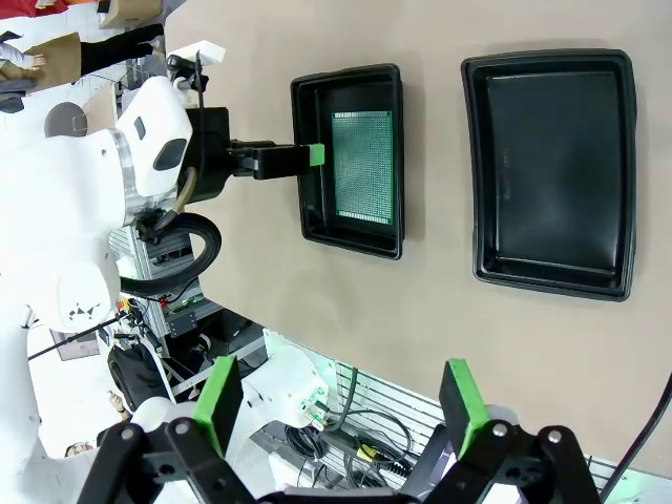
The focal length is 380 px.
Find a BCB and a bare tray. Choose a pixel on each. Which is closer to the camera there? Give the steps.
BCB: at (362, 167), depth ~ 40.0 cm
Bare tray: at (551, 156), depth ~ 26.6 cm
Depths: 26.6 < 40.0
Closer: bare tray
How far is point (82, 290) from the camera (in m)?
0.259
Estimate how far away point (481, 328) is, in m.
0.364
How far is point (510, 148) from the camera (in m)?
0.288
